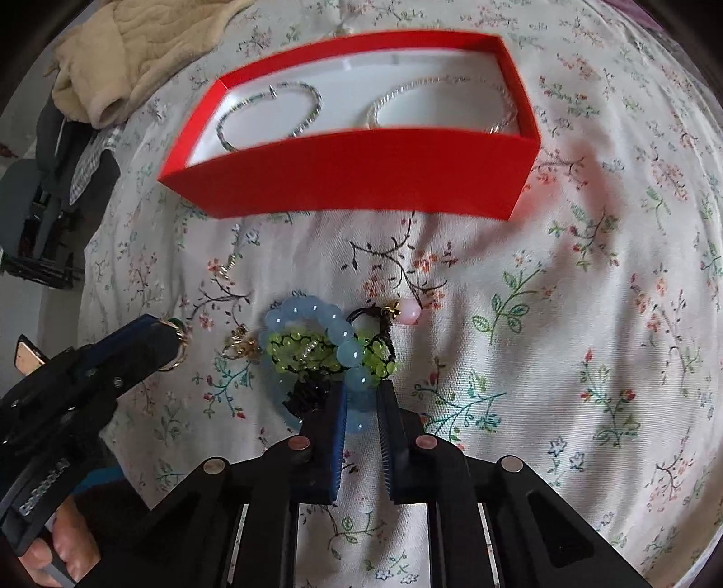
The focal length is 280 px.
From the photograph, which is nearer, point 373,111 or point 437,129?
point 437,129

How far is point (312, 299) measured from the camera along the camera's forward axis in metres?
0.136

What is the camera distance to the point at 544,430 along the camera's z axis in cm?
9.8

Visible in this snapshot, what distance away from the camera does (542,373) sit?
0.337 ft

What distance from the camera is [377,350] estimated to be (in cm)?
12.3

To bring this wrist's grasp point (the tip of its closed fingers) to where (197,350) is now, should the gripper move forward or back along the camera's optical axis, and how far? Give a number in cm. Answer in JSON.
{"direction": "forward", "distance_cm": 2.2}

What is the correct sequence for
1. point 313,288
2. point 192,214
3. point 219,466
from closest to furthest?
point 219,466 → point 313,288 → point 192,214

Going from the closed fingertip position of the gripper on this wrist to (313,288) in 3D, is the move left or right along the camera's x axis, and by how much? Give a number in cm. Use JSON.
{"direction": "left", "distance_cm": 2.6}

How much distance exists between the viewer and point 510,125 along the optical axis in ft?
0.241

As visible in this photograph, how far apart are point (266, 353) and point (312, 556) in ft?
0.392

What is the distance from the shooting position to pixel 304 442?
0.078m

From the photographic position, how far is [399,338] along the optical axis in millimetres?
125

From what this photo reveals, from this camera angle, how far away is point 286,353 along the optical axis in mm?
134

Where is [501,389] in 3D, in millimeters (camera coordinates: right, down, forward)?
(60, 31, 107)

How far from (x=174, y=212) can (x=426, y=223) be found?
0.630 feet

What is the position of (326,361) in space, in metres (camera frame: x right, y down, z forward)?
(-0.017, 0.020, 0.129)

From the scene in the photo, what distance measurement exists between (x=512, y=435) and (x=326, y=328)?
10.0cm

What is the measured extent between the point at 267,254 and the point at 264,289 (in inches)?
0.79

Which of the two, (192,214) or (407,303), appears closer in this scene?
(407,303)

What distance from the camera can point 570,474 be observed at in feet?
0.292

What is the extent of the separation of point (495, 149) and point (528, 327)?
7.5 centimetres

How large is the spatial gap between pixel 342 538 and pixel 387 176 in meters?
0.167

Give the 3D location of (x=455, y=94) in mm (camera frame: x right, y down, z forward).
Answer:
(43, -102, 92)

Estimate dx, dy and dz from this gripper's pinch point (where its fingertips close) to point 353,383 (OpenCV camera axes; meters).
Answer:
(-0.005, -0.008, -0.008)

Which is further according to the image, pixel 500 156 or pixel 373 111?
pixel 373 111

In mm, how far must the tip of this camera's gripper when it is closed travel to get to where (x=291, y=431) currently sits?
43

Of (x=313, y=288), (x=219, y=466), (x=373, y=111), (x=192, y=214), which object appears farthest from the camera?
(x=192, y=214)
